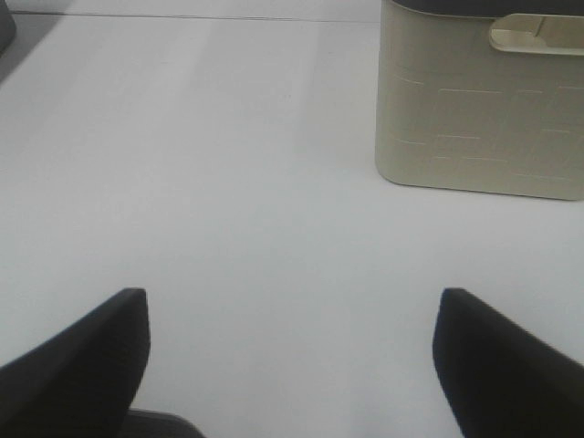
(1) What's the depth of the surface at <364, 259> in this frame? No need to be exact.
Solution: 42 centimeters
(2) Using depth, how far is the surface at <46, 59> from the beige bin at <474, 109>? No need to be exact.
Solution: 56 centimeters
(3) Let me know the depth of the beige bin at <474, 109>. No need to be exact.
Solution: 37 centimeters
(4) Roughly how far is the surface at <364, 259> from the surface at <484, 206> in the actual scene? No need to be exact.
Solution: 14 centimeters
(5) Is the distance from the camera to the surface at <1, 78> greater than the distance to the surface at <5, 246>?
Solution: yes
